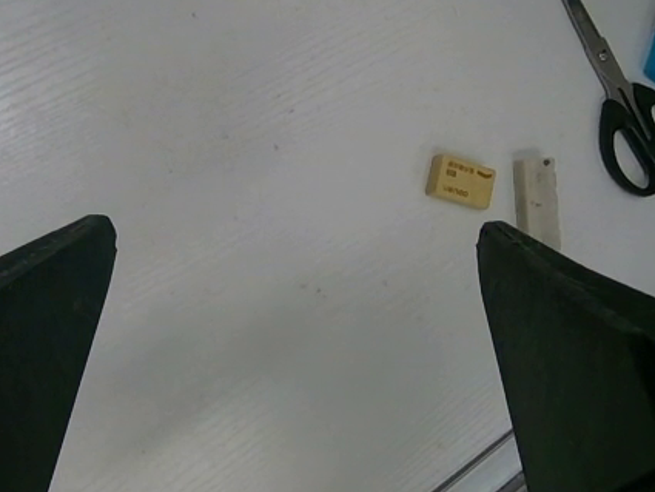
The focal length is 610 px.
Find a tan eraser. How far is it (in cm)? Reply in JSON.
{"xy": [461, 181], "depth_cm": 31.1}
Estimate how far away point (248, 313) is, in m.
0.284
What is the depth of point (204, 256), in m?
0.280
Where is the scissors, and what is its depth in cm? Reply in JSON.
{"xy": [621, 84], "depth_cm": 35.6}
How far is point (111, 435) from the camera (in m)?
0.262
